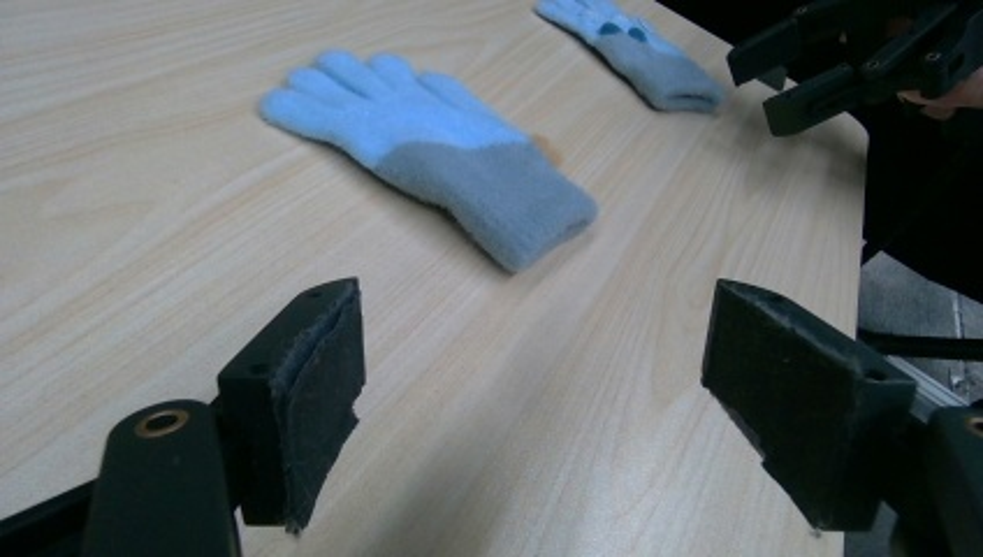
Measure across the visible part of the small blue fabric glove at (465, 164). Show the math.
Physical size: about 13.1 cm
Edge pixels: (308, 68), (575, 232)
Size in pixels = sqrt((575 - 308)^2 + (232 - 68)^2) = 313 px
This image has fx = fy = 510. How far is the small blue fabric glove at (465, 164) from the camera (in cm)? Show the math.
Depth = focal length * physical size / size in pixels = 510 * 13.1 / 313 = 21.3 cm
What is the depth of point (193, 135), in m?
0.179
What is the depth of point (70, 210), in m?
0.148
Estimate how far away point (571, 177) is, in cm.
23.1
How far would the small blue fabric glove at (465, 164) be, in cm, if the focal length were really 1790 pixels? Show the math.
Depth = focal length * physical size / size in pixels = 1790 * 13.1 / 313 = 74.9 cm
